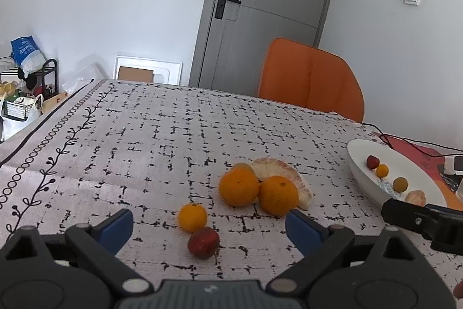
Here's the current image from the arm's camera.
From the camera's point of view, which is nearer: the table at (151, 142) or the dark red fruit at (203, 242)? The dark red fruit
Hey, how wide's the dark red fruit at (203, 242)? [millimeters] 26 millimetres
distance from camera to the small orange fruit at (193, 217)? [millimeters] 202 millimetres
